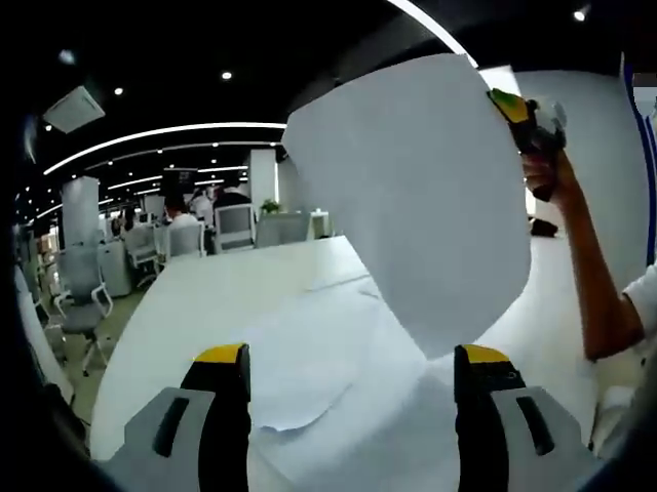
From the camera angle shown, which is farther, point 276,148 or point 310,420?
point 276,148

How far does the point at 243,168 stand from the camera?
5.677m

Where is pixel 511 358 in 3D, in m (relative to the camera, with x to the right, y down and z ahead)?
(0.223, 0.153, 0.203)

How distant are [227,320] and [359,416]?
0.301 meters

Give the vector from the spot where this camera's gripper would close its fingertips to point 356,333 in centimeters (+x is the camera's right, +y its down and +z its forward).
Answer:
(1.5, 8.4, 19.2)

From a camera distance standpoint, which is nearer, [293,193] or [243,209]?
[243,209]

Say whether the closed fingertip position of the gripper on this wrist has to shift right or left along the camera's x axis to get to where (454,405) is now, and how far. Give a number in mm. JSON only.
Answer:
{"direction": "right", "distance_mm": 113}

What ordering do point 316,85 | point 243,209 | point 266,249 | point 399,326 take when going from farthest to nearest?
point 316,85, point 243,209, point 266,249, point 399,326

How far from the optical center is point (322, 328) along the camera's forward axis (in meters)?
0.333

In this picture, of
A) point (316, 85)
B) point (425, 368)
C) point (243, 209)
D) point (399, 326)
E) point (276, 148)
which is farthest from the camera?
point (276, 148)

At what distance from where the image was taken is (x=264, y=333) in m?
0.312

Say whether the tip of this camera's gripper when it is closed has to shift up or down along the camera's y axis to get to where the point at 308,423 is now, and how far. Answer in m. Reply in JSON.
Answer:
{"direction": "down", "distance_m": 0.120}

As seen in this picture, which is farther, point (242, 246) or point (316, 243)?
point (242, 246)

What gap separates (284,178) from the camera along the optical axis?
5.752 metres

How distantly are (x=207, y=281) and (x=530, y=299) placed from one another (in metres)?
0.840

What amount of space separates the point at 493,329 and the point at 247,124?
168.40 inches

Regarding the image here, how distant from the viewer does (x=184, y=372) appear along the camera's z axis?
0.190 m

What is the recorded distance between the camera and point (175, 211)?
5.233ft

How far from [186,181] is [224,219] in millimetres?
973

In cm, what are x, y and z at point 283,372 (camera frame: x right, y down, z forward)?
(-8.1, 15.7, 22.8)

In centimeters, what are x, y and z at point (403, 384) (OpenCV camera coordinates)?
(6.3, 15.7, 20.4)

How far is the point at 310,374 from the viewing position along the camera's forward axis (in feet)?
0.745

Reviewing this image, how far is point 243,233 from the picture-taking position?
7.026 feet

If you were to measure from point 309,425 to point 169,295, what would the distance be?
1.693 feet

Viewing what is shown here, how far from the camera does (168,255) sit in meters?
1.530

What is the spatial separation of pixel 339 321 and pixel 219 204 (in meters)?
2.283

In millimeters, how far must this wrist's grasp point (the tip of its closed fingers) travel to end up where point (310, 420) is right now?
129
